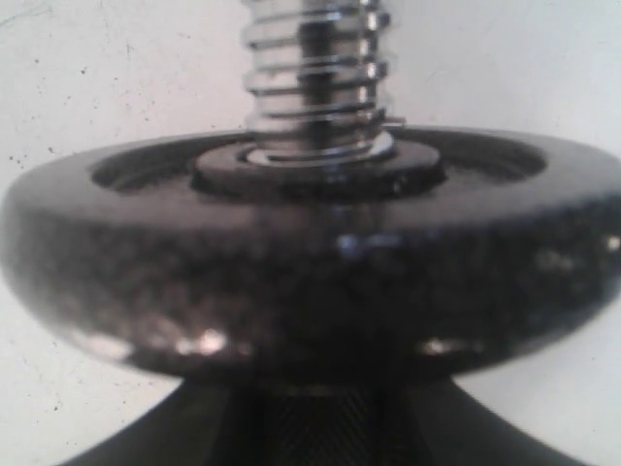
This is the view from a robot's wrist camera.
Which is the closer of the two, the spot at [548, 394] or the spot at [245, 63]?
the spot at [245, 63]
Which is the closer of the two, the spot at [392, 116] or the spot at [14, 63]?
the spot at [14, 63]
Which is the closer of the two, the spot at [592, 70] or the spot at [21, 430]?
the spot at [21, 430]
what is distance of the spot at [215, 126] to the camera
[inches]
around 5.3 inches
